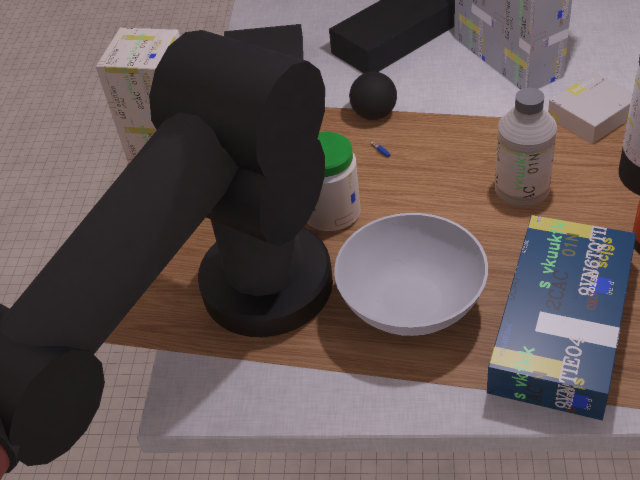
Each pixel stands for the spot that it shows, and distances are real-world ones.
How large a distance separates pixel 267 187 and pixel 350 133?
0.379 metres

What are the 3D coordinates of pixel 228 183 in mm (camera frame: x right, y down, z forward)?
(-82, -51, 808)

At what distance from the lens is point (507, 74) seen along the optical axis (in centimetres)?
119.5

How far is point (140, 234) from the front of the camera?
2.548 feet

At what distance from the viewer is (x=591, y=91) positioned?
1.121 m

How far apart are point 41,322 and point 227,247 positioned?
20.2 cm

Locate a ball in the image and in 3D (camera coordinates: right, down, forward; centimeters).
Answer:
(373, 95), at (6.7, -18.0, 112.4)

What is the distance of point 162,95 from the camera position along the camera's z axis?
796mm

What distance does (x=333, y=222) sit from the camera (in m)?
1.021

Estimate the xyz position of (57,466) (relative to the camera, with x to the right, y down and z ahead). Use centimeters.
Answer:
(-50.0, 43.1, 171.8)

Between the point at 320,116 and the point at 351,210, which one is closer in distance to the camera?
the point at 320,116

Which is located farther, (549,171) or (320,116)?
(549,171)

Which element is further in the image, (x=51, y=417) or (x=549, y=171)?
(x=549, y=171)

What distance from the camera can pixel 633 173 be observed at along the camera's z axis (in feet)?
3.336

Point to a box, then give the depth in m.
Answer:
(389, 31), 1.231 m

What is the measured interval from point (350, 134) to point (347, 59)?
15.4cm

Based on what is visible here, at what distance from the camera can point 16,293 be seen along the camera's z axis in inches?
80.33

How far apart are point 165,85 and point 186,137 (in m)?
0.054

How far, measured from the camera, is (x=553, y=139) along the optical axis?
0.978m
